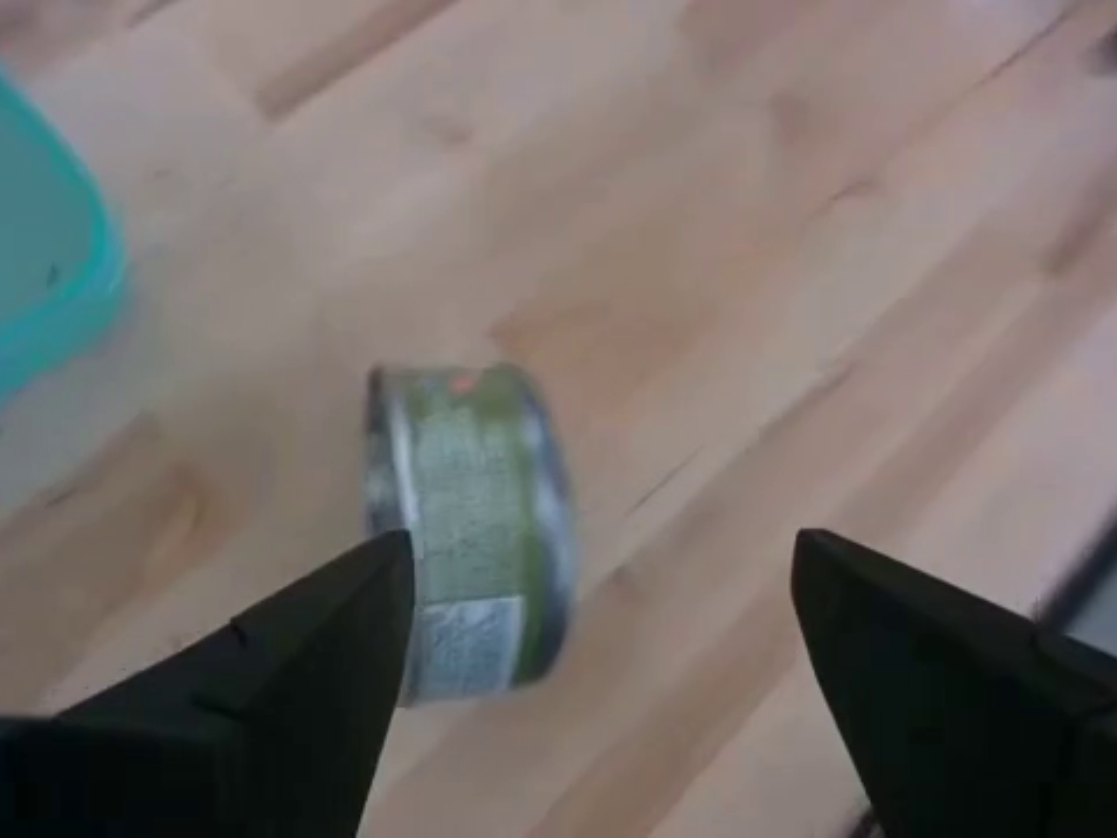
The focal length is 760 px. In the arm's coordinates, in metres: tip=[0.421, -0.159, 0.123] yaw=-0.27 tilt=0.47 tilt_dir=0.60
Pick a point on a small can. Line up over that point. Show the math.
Small can: pixel (466, 476)
Spot straight below the gripper: (513, 518)
Offset right in the image: about -0.009 m
Offset up in the image: about 0.009 m
Image right, in the arm's axes = (cos(yaw), sin(yaw)) = (cos(-0.27), sin(-0.27)) = (0.964, -0.267)
Image up, in the arm's axes = (-sin(yaw), cos(yaw)) = (0.267, 0.964)
Move = offset right * image right + offset up * image up = -0.009 * (0.964, -0.267) + 0.009 * (0.267, 0.964) = (-0.006, 0.011) m
New position = tip + move = (0.421, -0.159) + (-0.006, 0.011) = (0.415, -0.148) m
Length of the move = sqrt((-0.006)^2 + 0.011^2) = 0.013 m
Lined up already (within 0.02 m)? 0.013 < 0.02, so yes
